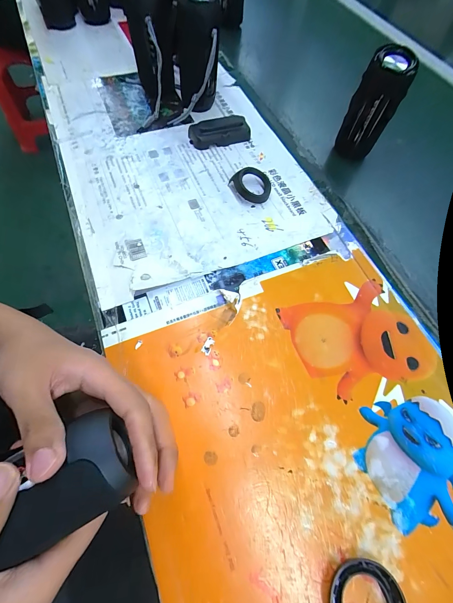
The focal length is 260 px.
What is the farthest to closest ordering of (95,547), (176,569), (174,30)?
1. (174,30)
2. (95,547)
3. (176,569)

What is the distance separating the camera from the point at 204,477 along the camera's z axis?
0.837 feet

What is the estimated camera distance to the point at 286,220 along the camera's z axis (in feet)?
1.317

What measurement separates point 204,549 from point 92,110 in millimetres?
681

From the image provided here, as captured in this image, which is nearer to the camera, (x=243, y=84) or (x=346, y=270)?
(x=346, y=270)

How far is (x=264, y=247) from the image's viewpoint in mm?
378

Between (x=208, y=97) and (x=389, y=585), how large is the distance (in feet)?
2.300

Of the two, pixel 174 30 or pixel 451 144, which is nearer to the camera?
pixel 174 30

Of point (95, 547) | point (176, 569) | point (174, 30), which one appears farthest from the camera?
point (174, 30)

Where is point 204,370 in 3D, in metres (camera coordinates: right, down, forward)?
(-0.025, 0.078, 0.300)

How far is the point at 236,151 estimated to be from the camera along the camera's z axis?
0.473 meters

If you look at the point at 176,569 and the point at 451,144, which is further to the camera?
the point at 451,144

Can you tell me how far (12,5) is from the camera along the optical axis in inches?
38.33

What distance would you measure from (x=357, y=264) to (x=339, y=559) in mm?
324

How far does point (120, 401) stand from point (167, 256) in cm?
21.4

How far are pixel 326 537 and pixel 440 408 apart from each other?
18.4 centimetres

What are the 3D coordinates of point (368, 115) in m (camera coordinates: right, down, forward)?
(0.227, -0.296, 0.421)

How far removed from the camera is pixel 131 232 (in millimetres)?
378

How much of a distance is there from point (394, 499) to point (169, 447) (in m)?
0.225

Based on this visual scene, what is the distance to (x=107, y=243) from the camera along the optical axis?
1.210 ft

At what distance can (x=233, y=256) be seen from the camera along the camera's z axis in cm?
36.9

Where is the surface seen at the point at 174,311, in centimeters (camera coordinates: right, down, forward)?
(-6.4, 1.3, 32.6)

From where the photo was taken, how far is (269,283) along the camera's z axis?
0.351m
